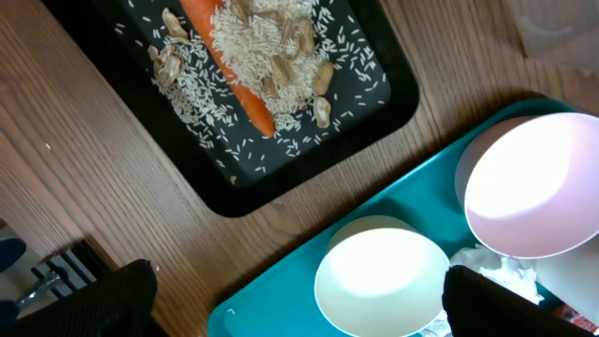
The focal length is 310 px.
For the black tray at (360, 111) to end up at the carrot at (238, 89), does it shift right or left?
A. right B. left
B
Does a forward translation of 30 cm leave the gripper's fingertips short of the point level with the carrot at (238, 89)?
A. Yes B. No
B
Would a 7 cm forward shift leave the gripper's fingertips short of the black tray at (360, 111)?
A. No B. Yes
B
